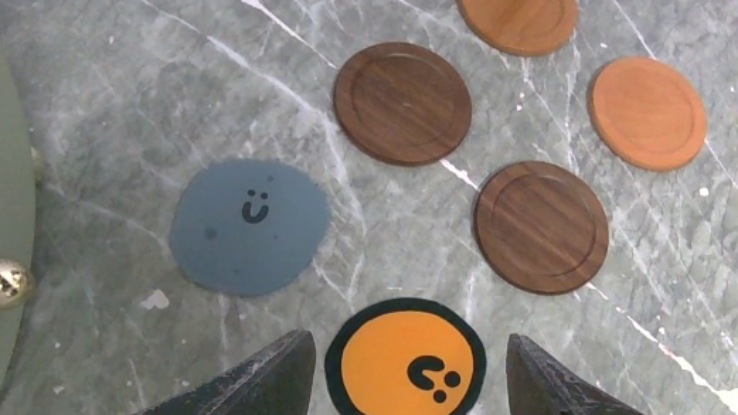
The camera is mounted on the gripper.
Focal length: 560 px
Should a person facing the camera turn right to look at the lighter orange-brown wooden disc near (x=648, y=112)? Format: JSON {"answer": "no"}
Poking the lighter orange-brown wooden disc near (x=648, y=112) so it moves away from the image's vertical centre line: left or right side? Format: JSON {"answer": "left"}
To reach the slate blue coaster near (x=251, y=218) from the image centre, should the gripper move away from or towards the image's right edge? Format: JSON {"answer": "away from"}
